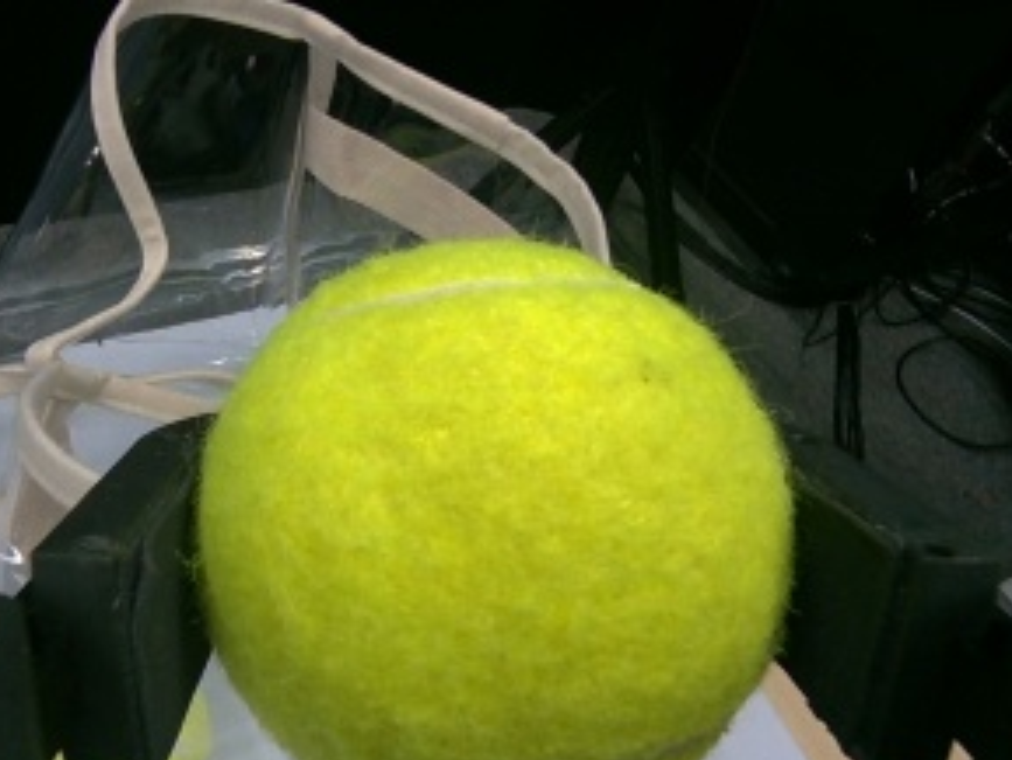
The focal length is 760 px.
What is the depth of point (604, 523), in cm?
6.6
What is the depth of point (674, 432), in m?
0.070
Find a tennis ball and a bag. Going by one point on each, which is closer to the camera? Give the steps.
Tennis ball: pixel (491, 506), depth ≈ 6.6 cm
Bag: pixel (344, 176), depth ≈ 29.4 cm
Compare the depths: 6.6 < 29.4
Closer to the camera: tennis ball
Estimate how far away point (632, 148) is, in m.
1.395
